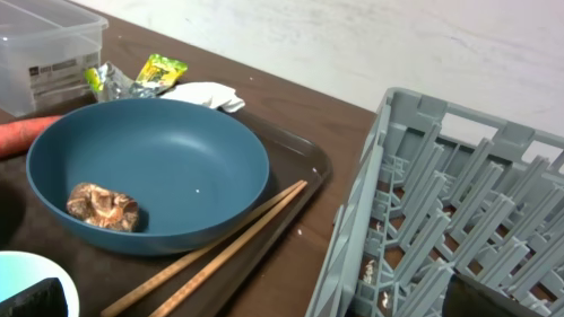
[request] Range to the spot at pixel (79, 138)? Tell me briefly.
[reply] The spot at pixel (79, 138) sits 34.1cm from the camera.
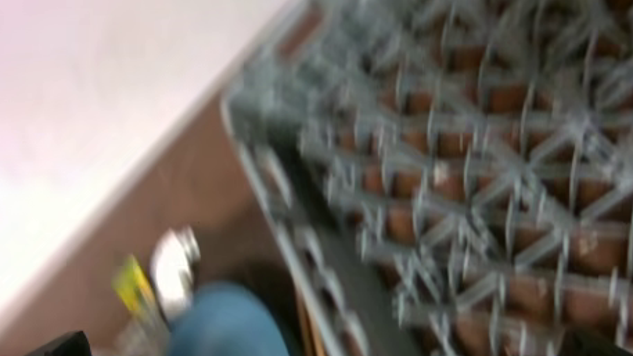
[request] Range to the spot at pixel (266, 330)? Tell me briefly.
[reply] The spot at pixel (266, 330) sits 45.6cm from the camera.
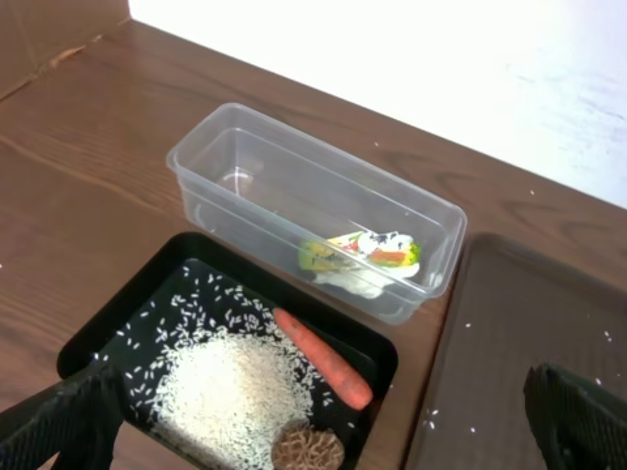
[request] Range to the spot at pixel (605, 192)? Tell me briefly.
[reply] The spot at pixel (605, 192) sits 67.0cm from the camera.
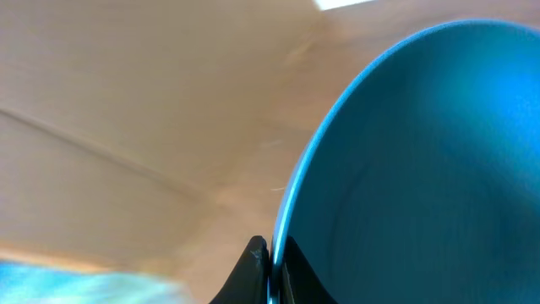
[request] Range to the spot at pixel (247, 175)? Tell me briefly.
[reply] The spot at pixel (247, 175) sits 63.2cm from the camera.
